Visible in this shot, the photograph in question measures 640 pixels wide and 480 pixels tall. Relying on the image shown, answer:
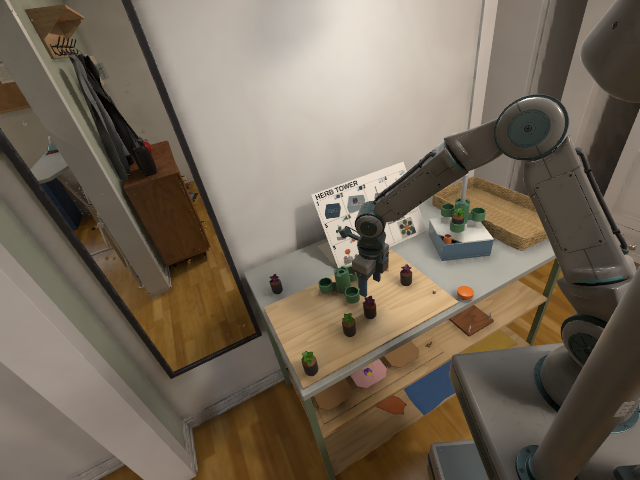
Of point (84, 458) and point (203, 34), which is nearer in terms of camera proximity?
point (203, 34)

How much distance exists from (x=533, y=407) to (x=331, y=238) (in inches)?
29.91

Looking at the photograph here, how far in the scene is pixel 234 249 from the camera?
4.070 ft

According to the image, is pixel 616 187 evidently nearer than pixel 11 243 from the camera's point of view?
No

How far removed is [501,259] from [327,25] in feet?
3.22

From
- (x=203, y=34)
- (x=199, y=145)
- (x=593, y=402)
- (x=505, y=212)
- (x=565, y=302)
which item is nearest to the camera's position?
(x=593, y=402)

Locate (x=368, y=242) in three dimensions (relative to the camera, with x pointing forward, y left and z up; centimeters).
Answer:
(76.7, -11.7, -0.6)

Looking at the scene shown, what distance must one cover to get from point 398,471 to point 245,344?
843 millimetres

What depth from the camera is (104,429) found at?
106.1cm

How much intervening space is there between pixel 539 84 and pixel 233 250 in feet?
7.50

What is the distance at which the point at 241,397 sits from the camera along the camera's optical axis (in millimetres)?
1650

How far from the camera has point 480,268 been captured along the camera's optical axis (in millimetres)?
1104

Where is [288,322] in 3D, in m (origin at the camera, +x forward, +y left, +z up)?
(1.020, 0.101, -0.265)

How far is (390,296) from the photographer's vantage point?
1.05m

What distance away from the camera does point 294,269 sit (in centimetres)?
124.9

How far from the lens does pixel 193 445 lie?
1.50 meters

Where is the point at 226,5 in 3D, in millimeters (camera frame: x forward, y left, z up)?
(875, 258, 647)

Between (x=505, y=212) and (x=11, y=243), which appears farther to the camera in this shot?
(x=505, y=212)

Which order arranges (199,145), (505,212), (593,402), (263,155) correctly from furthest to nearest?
(505,212) → (263,155) → (199,145) → (593,402)

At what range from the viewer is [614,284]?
19.16 inches

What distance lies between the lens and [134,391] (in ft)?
3.85

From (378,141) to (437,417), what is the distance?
126.7cm

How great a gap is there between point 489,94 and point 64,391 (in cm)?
286.0
